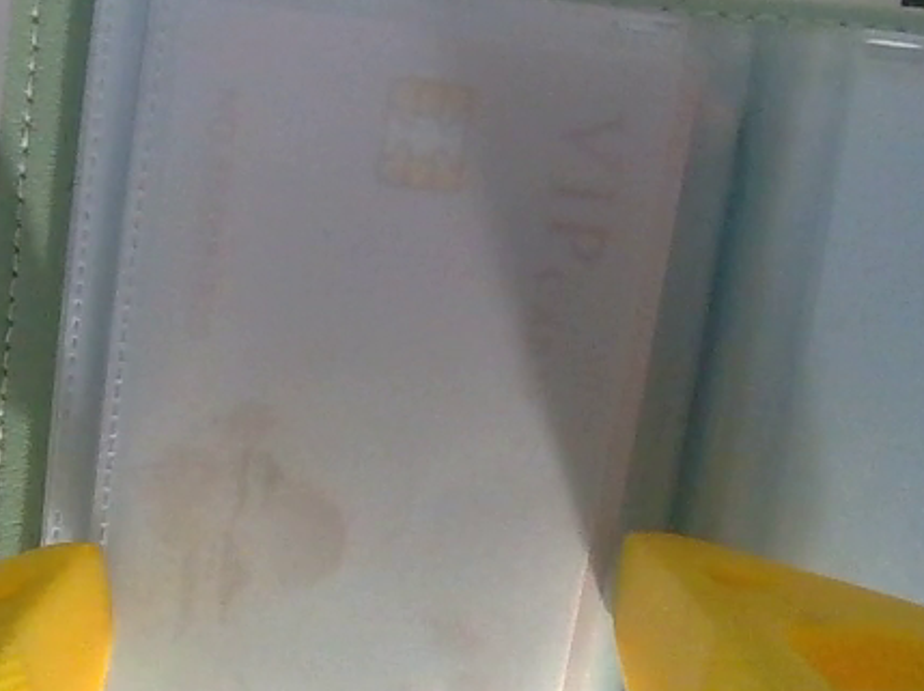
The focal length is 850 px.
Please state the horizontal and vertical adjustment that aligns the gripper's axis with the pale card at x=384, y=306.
It's 3 mm to the right and 30 mm up in the gripper's frame.

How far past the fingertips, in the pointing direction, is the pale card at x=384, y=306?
Something like 9 mm.

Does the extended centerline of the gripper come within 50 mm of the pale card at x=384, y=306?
yep

